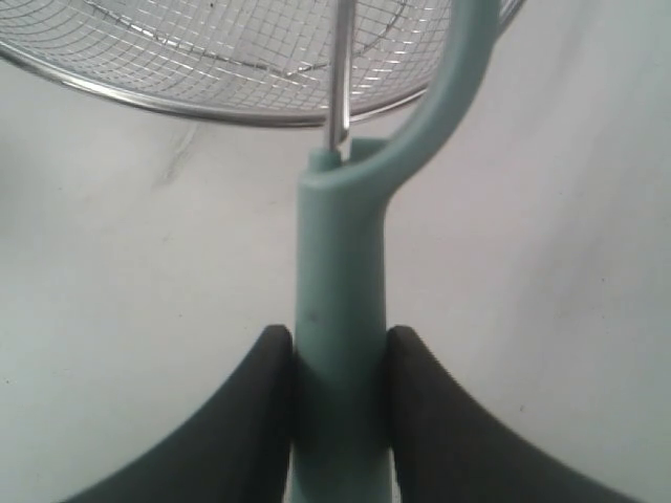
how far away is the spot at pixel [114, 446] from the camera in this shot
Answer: Close to 25 centimeters.
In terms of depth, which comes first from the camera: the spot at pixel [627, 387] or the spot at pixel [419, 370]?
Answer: The spot at pixel [419, 370], I think.
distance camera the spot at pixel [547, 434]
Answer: 24 centimeters from the camera.
